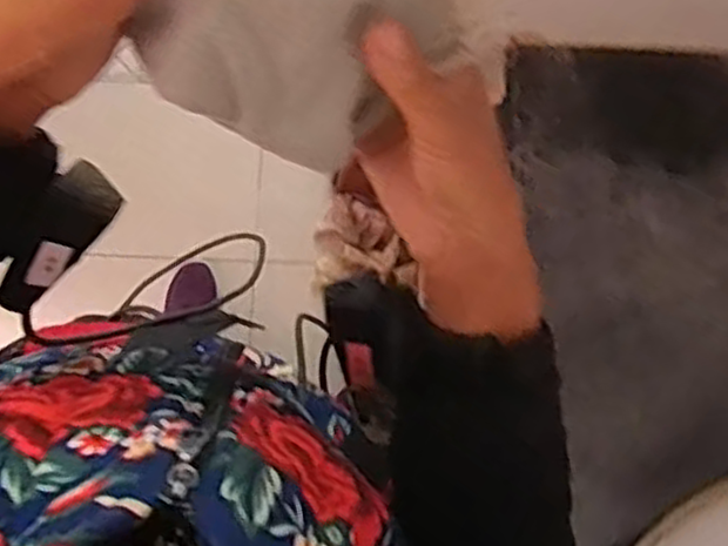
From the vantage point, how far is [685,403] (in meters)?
0.67

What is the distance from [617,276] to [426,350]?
0.34m

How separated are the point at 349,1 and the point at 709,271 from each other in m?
0.48

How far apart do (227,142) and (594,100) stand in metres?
0.89

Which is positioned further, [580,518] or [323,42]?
[580,518]

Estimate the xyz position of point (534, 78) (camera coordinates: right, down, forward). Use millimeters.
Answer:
(142, -164, 675)

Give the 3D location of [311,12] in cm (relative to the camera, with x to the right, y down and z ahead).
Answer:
(-2.0, -10.1, 30.7)

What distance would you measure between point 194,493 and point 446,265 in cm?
16.8

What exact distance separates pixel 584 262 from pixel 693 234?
0.09 metres

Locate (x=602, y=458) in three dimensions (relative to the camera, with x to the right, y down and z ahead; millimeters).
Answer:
(178, 133, 662)

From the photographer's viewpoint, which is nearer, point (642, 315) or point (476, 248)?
point (476, 248)

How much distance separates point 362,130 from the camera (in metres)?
0.38

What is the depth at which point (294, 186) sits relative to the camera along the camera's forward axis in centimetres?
144.3

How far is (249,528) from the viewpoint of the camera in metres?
0.25

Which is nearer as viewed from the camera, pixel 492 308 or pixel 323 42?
pixel 323 42

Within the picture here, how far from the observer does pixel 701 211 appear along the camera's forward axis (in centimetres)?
68.2

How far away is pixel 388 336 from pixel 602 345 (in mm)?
328

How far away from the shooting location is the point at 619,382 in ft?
2.19

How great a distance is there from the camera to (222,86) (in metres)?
0.32

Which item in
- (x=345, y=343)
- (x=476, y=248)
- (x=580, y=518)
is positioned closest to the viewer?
(x=476, y=248)

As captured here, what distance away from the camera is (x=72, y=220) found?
34.8cm

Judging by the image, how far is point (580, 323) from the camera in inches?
26.30

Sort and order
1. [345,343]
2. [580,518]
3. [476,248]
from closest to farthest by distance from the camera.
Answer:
[476,248] → [345,343] → [580,518]
